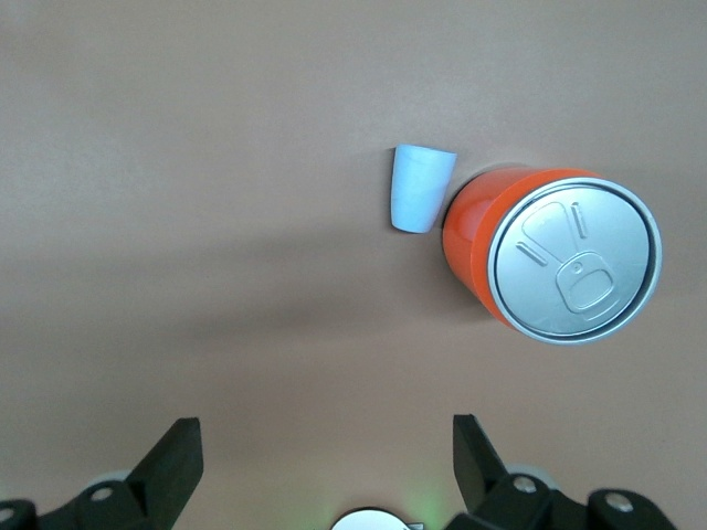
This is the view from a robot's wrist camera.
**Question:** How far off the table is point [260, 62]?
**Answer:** Around 0.0cm

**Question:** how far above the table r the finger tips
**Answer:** Around 45.7cm

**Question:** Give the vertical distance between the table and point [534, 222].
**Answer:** Around 19.0cm

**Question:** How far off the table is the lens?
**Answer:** Around 60.2cm

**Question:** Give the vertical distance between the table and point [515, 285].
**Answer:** Around 19.2cm

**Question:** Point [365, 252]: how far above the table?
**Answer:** Around 0.0cm

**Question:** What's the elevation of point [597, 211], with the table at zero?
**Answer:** Around 19.1cm

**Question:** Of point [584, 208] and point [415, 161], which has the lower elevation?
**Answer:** Point [415, 161]

